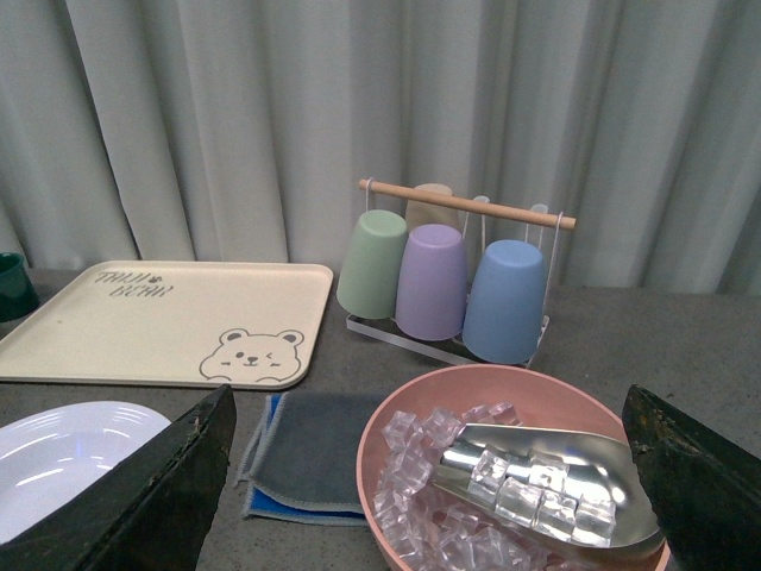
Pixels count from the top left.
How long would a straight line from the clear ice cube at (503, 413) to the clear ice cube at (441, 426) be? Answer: 5.6 centimetres.
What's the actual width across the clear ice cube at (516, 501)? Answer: 2.5 centimetres.
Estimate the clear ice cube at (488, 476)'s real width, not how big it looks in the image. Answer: 2.1 centimetres.
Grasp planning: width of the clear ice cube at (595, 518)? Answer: 2.3 centimetres.
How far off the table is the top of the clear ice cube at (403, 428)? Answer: 8.8 centimetres.
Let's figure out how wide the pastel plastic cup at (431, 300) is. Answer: 7.1 centimetres.
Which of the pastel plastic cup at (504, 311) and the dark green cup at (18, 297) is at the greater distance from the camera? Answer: The dark green cup.
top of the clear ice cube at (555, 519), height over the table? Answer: 8.9 centimetres.
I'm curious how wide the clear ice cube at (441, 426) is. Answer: 2.7 centimetres.
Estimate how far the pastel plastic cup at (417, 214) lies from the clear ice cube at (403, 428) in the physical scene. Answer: 29.2 centimetres.
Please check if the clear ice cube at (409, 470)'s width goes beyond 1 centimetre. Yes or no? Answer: Yes.
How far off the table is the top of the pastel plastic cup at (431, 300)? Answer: 16.3 centimetres.
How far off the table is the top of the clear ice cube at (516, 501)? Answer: 8.7 centimetres.
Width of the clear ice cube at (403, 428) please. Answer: 2.9 centimetres.
